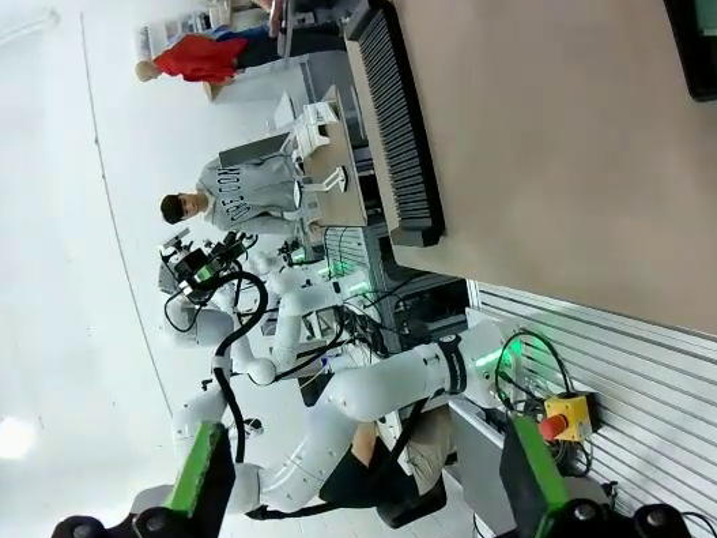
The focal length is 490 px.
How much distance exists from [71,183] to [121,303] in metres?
1.309

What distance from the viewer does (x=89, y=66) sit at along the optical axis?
4.083 m

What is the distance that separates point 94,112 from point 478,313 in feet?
14.701

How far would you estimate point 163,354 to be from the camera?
4.771m

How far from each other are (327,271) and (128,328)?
9.314ft

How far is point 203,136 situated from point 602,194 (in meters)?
4.633

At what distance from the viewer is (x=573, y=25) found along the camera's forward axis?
1.396 ft

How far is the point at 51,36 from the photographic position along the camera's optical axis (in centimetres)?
386.1

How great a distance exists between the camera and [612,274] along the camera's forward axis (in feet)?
1.567

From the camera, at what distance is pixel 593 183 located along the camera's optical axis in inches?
18.65

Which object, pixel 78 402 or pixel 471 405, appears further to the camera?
pixel 78 402

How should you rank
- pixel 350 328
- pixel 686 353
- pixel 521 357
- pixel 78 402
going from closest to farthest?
pixel 686 353, pixel 521 357, pixel 350 328, pixel 78 402

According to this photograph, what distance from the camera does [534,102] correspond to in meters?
0.533

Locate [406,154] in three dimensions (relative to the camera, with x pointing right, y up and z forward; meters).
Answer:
(0.090, 0.215, 0.903)

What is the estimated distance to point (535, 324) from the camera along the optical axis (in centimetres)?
92.6

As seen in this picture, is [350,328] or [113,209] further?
[113,209]

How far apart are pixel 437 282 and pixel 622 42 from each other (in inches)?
78.48

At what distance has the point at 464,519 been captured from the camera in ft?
11.352

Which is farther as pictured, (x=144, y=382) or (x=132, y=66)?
(x=144, y=382)

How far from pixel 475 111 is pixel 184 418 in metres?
0.837

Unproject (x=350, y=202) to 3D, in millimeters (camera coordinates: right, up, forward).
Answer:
(-35, 291, 2122)

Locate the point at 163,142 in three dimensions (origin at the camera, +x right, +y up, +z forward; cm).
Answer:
(-190.4, 126.0, 446.5)

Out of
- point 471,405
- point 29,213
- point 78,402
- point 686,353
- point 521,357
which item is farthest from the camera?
point 78,402
